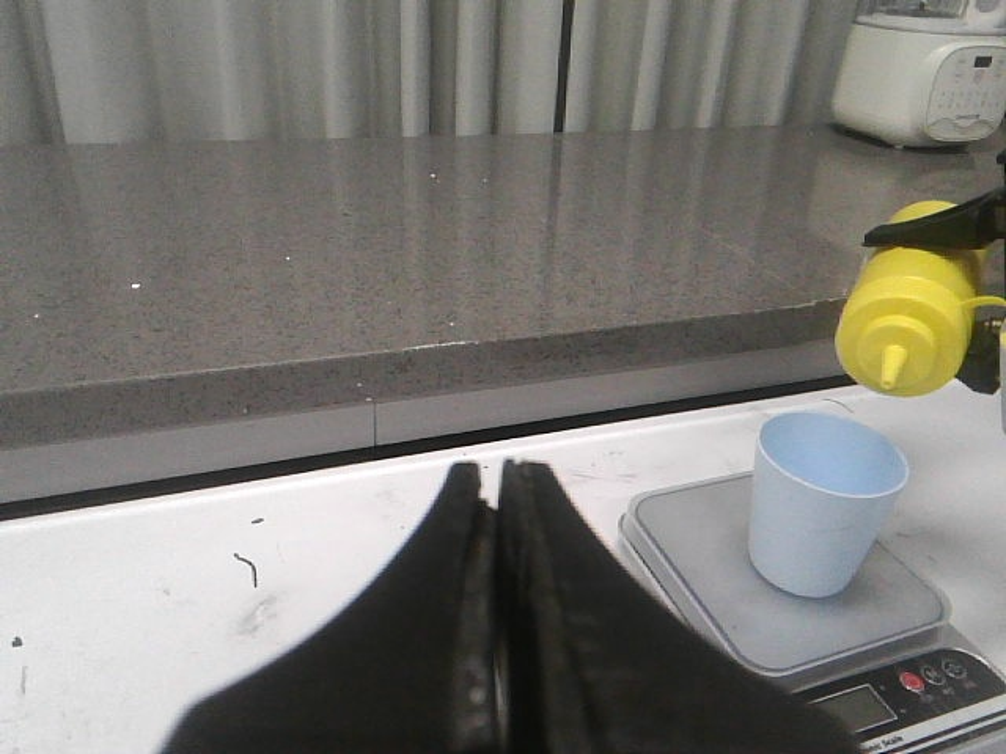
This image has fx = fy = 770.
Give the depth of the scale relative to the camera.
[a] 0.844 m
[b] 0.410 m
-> [b] 0.410 m
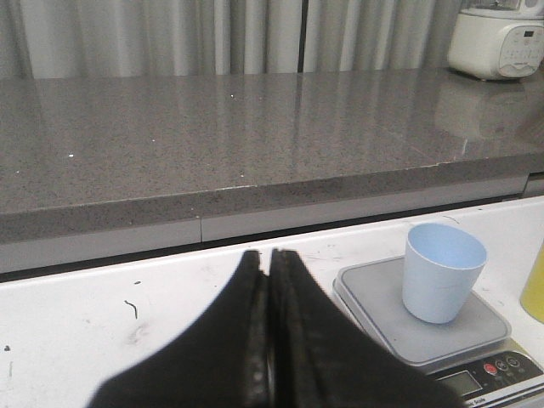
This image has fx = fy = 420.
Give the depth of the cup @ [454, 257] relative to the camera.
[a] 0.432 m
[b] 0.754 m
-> [a] 0.432 m
